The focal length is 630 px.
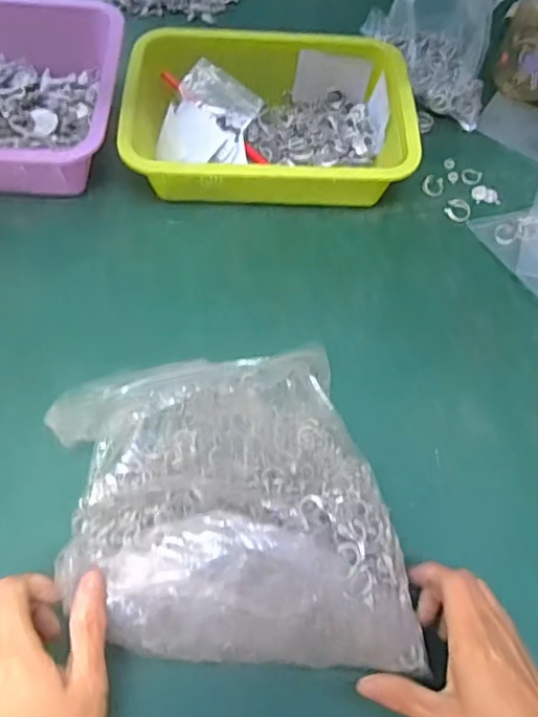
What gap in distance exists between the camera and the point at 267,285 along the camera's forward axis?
0.56 metres

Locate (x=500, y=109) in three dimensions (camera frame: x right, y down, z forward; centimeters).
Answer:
(26.2, -28.2, 69.4)

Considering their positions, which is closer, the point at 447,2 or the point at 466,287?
the point at 466,287

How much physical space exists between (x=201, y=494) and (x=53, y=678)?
0.12 meters

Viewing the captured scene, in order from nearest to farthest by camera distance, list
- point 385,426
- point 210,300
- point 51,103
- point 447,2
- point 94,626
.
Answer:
point 94,626 → point 385,426 → point 210,300 → point 51,103 → point 447,2

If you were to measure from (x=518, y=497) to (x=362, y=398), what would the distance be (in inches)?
5.50

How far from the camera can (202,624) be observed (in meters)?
0.35

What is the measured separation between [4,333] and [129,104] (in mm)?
231

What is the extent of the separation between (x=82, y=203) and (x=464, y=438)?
41.2 centimetres

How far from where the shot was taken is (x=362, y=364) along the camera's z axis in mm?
531

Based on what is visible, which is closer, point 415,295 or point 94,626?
point 94,626

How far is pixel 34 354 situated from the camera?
1.746 feet

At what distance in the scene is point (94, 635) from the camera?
0.32m

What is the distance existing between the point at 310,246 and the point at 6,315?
276 mm

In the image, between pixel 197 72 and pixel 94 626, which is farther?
pixel 197 72

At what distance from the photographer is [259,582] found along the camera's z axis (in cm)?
35.6

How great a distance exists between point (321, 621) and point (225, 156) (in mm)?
401

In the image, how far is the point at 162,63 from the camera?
608mm

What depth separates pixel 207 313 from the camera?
0.56 meters

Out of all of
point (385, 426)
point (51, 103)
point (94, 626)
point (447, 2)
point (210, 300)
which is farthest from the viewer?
point (447, 2)

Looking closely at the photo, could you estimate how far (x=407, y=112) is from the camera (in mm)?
579

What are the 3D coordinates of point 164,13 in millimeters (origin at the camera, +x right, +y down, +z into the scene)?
(-124, -413, 740)

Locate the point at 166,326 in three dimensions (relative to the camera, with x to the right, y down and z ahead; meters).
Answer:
(-0.089, -0.029, 0.550)
